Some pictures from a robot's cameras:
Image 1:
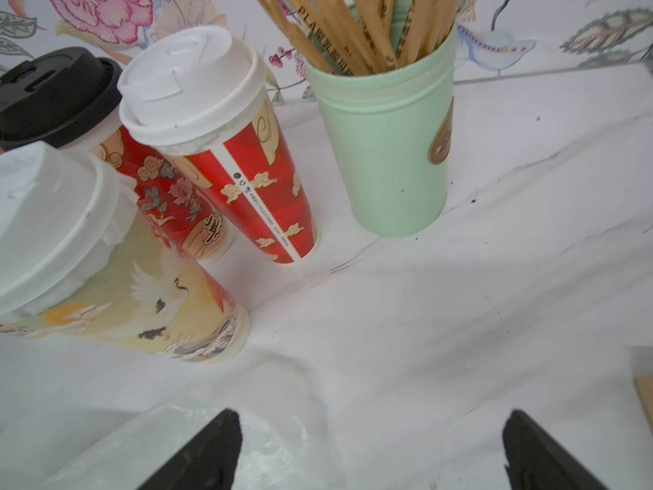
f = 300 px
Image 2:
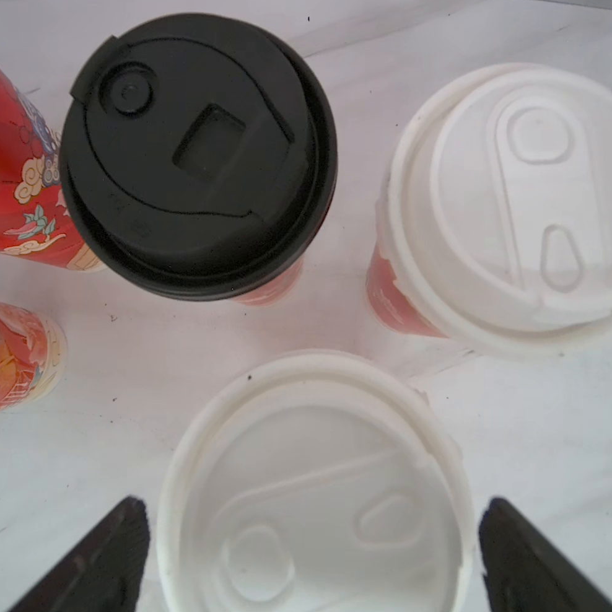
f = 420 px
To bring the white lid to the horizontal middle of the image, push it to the left.
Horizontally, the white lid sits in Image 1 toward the left.
